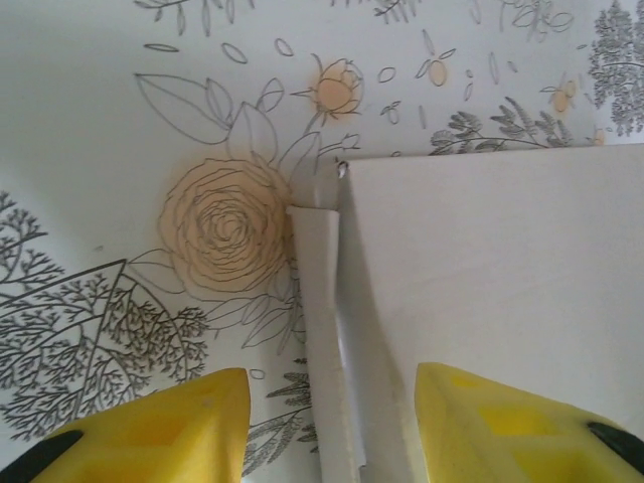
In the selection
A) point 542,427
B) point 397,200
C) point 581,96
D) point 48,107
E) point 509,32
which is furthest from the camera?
point 581,96

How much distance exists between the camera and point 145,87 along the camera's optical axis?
0.316ft

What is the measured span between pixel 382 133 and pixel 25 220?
4.18 inches

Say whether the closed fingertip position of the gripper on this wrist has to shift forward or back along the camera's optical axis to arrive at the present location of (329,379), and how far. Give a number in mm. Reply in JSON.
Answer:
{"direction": "forward", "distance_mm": 31}

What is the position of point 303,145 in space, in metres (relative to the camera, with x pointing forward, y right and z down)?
(0.122, -0.007, -0.030)

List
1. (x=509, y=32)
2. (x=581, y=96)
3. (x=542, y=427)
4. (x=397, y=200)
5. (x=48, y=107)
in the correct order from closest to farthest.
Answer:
1. (x=542, y=427)
2. (x=48, y=107)
3. (x=397, y=200)
4. (x=509, y=32)
5. (x=581, y=96)

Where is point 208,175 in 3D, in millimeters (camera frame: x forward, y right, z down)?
(107, -32, -18)

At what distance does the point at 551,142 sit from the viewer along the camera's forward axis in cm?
19.6

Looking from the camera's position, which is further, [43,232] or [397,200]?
[397,200]

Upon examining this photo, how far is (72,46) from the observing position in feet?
0.287

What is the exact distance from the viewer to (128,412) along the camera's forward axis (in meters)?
0.071

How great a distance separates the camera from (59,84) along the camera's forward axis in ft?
0.286

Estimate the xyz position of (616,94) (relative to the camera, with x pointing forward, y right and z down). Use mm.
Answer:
(226, 170, -86)

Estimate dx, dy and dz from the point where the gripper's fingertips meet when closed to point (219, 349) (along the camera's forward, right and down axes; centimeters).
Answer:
(2.1, -3.3, -0.3)

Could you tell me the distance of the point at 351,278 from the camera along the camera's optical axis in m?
0.128

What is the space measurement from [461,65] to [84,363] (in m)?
0.163

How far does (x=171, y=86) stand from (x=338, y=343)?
0.088 meters

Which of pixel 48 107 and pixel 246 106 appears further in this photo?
pixel 246 106

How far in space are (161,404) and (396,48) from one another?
13.0 cm

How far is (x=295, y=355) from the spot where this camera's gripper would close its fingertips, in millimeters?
37

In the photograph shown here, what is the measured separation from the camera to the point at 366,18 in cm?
12.9

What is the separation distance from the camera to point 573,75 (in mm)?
200

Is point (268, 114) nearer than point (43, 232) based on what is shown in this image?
No

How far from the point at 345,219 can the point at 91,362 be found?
8.2cm

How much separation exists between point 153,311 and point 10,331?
0.098ft

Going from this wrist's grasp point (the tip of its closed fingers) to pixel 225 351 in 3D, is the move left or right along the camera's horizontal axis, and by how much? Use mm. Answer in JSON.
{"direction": "left", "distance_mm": 31}

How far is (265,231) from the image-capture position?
118mm
